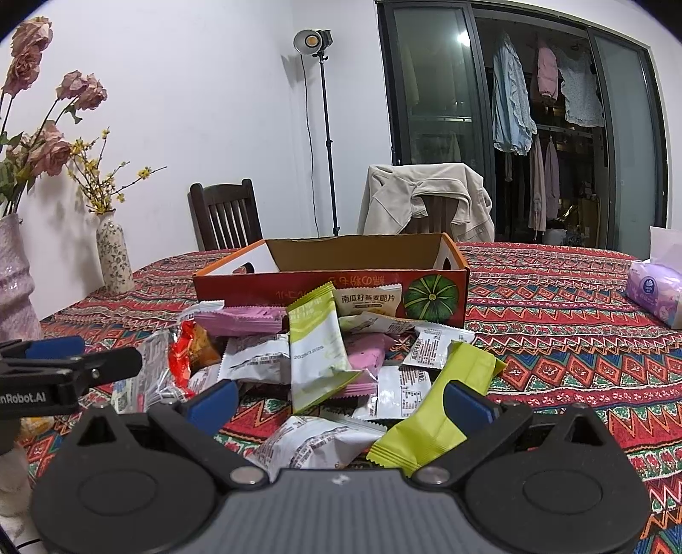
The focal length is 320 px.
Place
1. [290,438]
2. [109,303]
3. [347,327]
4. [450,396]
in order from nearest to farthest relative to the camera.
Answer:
[450,396]
[290,438]
[347,327]
[109,303]

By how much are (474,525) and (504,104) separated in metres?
2.87

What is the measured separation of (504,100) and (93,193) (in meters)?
2.77

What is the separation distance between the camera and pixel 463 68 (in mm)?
1587

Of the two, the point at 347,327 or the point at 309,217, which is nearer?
the point at 347,327

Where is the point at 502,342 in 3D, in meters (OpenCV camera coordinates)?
(0.166, 0.035, 0.297)

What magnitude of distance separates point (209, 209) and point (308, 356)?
1.00 m

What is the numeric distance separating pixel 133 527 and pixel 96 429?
4.3 cm

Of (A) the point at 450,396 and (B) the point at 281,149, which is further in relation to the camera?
(B) the point at 281,149

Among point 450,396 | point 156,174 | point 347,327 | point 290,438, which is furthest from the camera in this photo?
point 156,174

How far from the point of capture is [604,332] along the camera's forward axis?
277mm

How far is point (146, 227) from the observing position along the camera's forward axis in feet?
2.60

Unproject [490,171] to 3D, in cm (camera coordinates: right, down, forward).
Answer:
(97.4, -89.1, 177.3)

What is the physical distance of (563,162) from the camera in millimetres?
2573

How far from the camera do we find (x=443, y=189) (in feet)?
3.81

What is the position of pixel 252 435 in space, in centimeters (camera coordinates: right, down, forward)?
(-6.4, 9.1, 20.9)

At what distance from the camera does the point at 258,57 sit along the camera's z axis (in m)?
1.24

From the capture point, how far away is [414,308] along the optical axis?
0.33 metres

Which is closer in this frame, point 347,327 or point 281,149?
point 347,327

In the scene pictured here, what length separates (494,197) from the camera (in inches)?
71.84

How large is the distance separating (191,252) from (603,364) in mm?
1124

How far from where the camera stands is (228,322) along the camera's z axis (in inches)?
10.14

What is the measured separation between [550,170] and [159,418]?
3.47m
